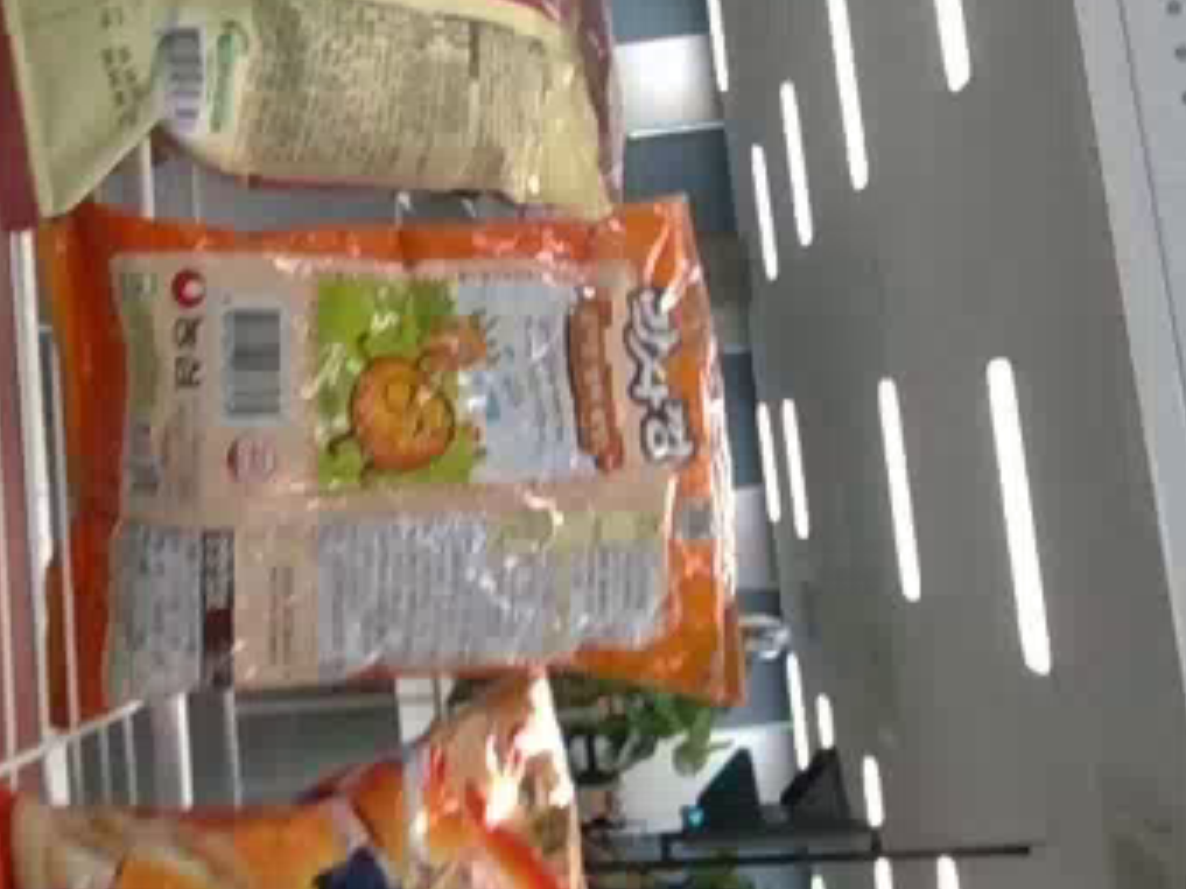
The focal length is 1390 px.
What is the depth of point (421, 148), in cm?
46.0
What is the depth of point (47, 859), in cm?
35.0
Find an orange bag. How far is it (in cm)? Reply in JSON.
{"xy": [379, 453], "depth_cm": 41.2}
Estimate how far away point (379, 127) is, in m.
0.449
